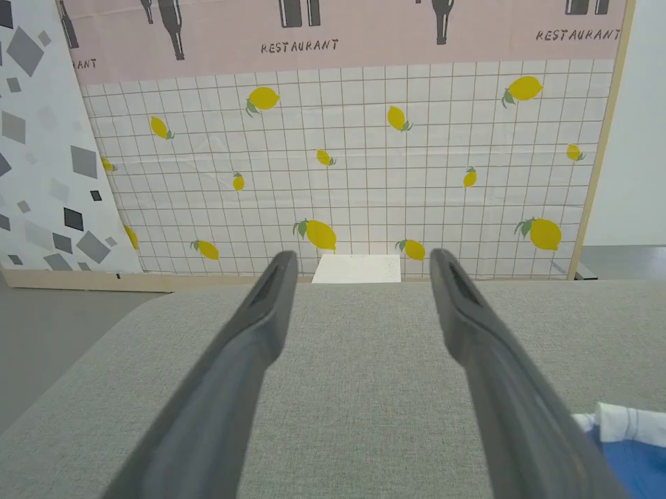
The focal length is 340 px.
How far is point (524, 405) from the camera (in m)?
0.058
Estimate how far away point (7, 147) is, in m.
0.890
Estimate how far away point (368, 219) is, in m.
0.887
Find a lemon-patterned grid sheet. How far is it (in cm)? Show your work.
Pixel: (245, 170)
Edge pixels: (108, 176), (592, 168)
Span in pixels = √((592 − 108)² + (176 − 168)²) = 484 px
Actual span ≈ 122.4 cm
Distance from the camera = focal length × actual span / span in pixels = 340 × 122.4 / 484 = 86.0 cm
